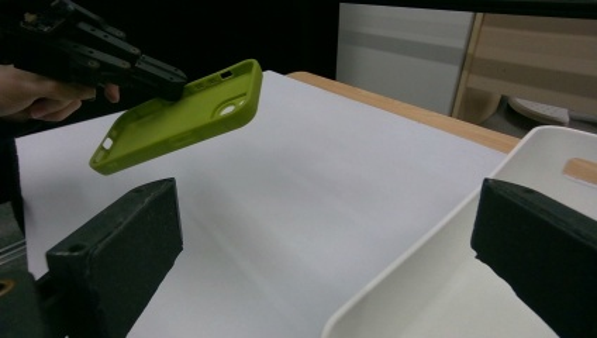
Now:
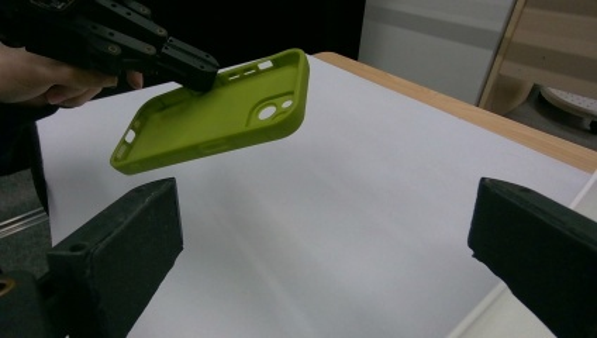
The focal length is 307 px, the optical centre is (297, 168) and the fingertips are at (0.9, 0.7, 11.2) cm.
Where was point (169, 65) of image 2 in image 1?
[142, 78]
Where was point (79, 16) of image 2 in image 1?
[62, 37]
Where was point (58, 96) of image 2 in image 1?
[40, 110]
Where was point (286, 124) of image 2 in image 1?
[242, 114]
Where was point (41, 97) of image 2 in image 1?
[24, 113]
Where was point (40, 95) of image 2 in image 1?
[24, 109]
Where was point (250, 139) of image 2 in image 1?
[213, 130]
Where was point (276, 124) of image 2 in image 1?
[233, 115]
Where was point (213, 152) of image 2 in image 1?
[182, 145]
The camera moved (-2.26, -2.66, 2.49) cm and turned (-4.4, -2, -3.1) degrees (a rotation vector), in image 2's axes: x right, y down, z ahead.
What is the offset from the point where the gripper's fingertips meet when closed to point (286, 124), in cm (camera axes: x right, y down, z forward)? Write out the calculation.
Match in image 1: (242, 114)
Lens distortion: small
Corrected for the turn = (242, 114) rotated by (4.4, 2, 3.1) degrees = (256, 87)
Shift in y = 87 - 124 = -37 px
Pixels from centre = 87 - 168 = -81 px
Depth = (focal length * move down - pixels from centre * move ahead) / shift = (307 * (-2.66) - (-81) * 2.49) / (-37) = (-816.62 - (-201.69)) / (-37) = -614.93 / (-37) = 16.6 cm
Right of the camera = (x - centre x) * depth / focal length = (286 - 297) * 16.6 / 307 = -0.6 cm
Down from the camera = (y - centre y) * depth / focal length = (124 - 168) * 16.6 / 307 = -2.4 cm
Offset = (right, down, depth) - fingertips = (-0.6, -2.4, 16.6) - (0.9, 0.7, 11.2) = (-1.5, -3.1, 5.4) cm
Would closing now pinch that exact spot? no
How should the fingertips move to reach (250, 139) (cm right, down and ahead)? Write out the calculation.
Match in image 1: (213, 130)
Lens distortion: small
Corrected for the turn = (213, 130) rotated by (4.4, 2, 3.1) degrees = (226, 102)
Shift in y = 102 - 139 = -37 px
Pixels from centre = 102 - 168 = -66 px
Depth = (focal length * move down - pixels from centre * move ahead) / shift = (307 * (-2.66) - (-66) * 2.49) / (-37) = (-816.62 - (-164.34)) / (-37) = -652.28 / (-37) = 17.6 cm
Right of the camera = (x - centre x) * depth / focal length = (250 - 297) * 17.6 / 307 = -2.7 cm
Down from the camera = (y - centre y) * depth / focal length = (139 - 168) * 17.6 / 307 = -1.7 cm
Offset = (right, down, depth) - fingertips = (-2.7, -1.7, 17.6) - (0.9, 0.7, 11.2) = (-3.6, -2.4, 6.4) cm
Would closing now pinch that exact spot? no
